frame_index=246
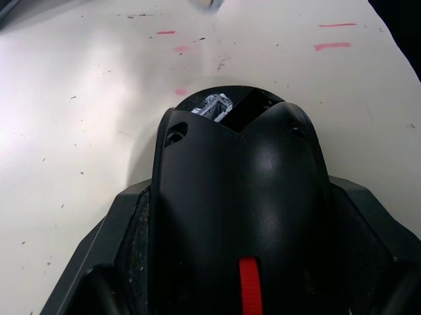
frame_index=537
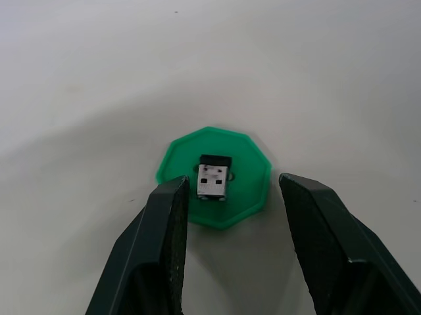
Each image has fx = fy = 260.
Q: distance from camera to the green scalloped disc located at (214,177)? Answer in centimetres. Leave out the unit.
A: 10.8
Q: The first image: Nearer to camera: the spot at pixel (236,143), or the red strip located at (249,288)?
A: red strip located at (249,288)
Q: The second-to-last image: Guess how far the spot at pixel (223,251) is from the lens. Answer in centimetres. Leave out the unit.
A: 7.0
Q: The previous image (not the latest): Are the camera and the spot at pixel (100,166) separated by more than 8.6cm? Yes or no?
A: Yes
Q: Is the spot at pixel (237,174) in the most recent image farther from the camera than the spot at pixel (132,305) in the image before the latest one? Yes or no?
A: Yes
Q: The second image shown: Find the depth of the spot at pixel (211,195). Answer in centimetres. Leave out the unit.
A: 10.6
